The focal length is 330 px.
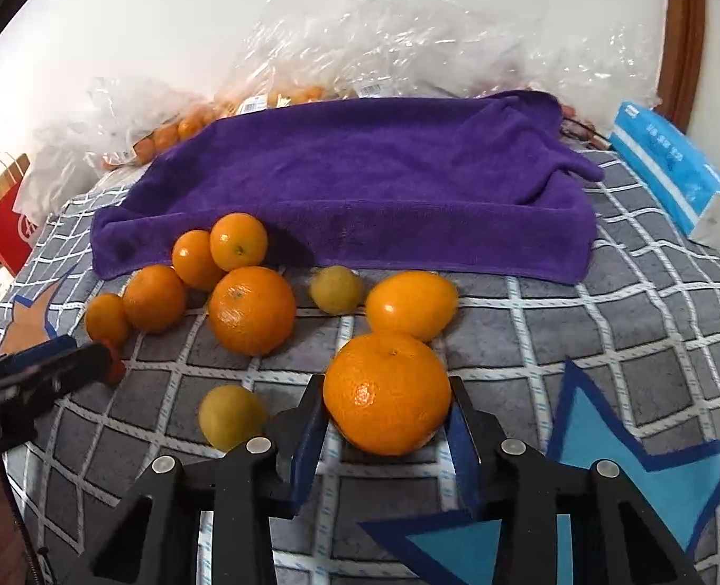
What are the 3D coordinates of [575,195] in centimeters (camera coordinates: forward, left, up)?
(15.2, -12.3, 5.8)

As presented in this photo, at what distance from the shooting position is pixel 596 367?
4.55 inches

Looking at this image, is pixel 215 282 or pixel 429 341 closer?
pixel 429 341

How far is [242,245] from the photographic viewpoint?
5.84 inches

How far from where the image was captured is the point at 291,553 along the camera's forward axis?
8.2cm

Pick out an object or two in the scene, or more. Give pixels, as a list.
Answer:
- red paper bag (8,227)
- blue tissue pack (676,174)

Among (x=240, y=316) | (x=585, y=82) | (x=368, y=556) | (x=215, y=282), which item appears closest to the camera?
(x=368, y=556)

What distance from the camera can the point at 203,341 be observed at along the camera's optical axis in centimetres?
15.5

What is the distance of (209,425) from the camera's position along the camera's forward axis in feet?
0.349

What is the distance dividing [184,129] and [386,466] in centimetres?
49.1

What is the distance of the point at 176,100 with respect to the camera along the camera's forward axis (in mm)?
349

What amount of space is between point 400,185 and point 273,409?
6.67 inches

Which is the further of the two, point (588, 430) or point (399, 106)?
point (399, 106)

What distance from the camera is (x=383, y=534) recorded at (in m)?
0.086

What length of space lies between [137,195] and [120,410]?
181 millimetres

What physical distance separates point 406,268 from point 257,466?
0.124m

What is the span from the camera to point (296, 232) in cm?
16.7

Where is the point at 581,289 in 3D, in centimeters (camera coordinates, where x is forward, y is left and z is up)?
(14.7, -11.9, 0.3)
